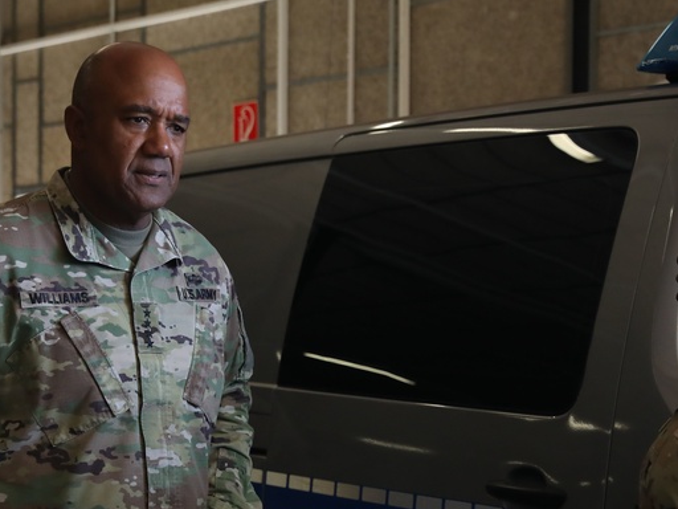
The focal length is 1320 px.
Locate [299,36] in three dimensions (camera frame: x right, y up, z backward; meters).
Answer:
(-0.18, 1.01, -6.18)

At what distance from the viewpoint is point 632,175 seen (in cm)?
224

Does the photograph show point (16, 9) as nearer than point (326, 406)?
No

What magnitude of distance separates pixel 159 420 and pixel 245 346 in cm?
34

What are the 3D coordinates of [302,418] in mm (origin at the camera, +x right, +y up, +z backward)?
(-72, -324, -2607)

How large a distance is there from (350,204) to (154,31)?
4.54m

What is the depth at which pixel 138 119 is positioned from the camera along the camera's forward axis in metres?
2.24

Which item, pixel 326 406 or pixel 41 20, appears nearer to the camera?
pixel 326 406

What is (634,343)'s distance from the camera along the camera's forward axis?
6.93 ft

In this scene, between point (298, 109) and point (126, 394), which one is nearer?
point (126, 394)

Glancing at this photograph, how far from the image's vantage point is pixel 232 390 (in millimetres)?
2439

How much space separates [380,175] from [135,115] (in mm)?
627

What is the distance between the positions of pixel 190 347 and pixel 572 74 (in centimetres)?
323

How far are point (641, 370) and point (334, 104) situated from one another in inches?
159

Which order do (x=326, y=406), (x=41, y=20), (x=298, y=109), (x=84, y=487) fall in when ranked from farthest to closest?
(x=41, y=20) → (x=298, y=109) → (x=326, y=406) → (x=84, y=487)

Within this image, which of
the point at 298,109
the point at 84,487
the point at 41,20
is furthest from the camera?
the point at 41,20

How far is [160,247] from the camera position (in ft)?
7.54

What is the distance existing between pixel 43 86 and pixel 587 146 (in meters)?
5.72

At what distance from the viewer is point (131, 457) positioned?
2121 mm

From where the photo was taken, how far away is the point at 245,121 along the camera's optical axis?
21.1 ft

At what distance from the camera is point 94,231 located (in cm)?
224

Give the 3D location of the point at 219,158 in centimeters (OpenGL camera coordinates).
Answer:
(-28, 22, -306)

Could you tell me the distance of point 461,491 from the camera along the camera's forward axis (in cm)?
225
